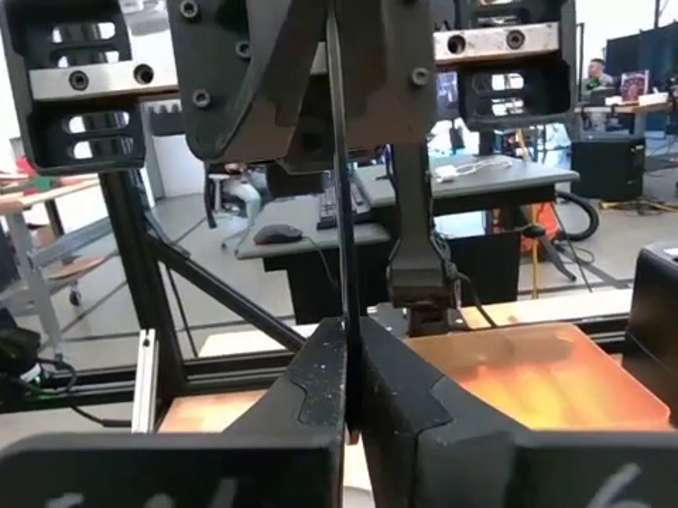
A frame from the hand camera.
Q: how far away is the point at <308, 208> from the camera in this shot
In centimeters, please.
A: 134.1
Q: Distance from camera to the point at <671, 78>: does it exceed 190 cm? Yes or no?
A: Yes
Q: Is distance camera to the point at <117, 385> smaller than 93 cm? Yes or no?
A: Yes
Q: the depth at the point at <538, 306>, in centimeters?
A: 73.6
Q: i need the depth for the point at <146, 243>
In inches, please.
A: 21.6
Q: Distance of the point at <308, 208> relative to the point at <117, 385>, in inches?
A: 31.9
